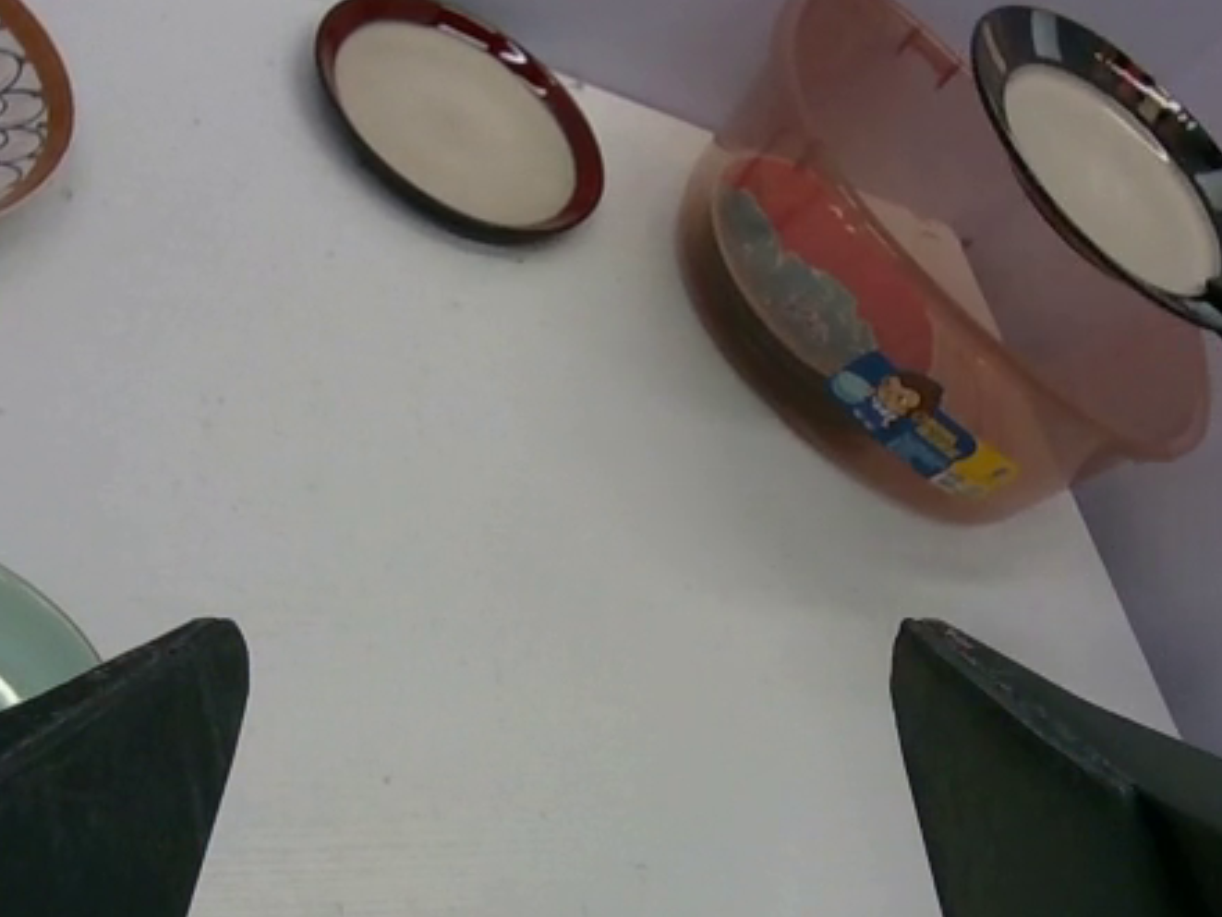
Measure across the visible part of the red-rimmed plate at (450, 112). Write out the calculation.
Real size ≈ 19.7 cm
Edges: (330, 12), (581, 221)
Size in pixels = √((581 − 330)² + (221 − 12)²) = 327 px
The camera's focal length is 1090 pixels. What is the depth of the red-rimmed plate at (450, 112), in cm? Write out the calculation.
Depth = focal length × real size ÷ size in pixels = 1090 × 19.7 ÷ 327 = 65.7 cm
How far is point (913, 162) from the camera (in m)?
0.91
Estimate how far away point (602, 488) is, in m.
0.61
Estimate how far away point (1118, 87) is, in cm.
62.1
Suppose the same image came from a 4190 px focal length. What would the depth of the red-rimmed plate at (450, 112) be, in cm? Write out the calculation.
Depth = focal length × real size ÷ size in pixels = 4190 × 19.7 ÷ 327 = 252.4 cm
